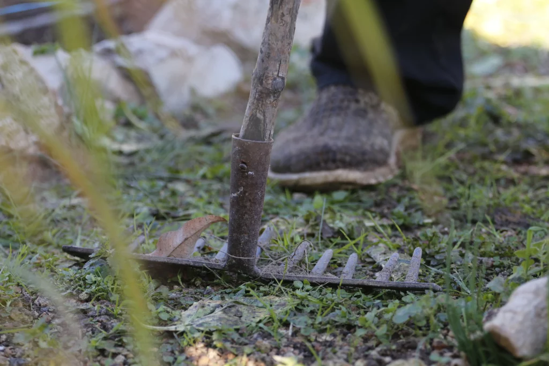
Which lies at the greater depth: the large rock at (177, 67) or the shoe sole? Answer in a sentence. The large rock is more distant.
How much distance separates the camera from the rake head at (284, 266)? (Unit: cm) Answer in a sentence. The rake head at (284, 266) sits about 79.8 cm away.
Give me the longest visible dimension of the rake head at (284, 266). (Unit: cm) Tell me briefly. Looks like 35.8 cm.
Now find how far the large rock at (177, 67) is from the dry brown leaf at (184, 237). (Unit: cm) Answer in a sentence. It comes to 86.6 cm.
